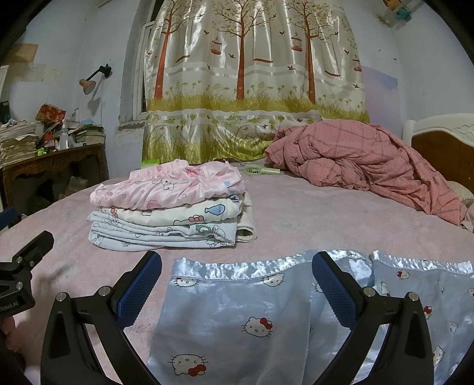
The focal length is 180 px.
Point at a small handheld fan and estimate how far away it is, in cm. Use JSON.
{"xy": [251, 169], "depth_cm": 85.5}
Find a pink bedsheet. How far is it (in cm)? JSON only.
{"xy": [298, 215], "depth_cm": 41.1}
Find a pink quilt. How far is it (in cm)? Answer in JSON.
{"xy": [348, 154], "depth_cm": 64.9}
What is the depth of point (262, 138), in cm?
100.6
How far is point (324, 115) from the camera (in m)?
0.930
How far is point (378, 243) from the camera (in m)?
0.274
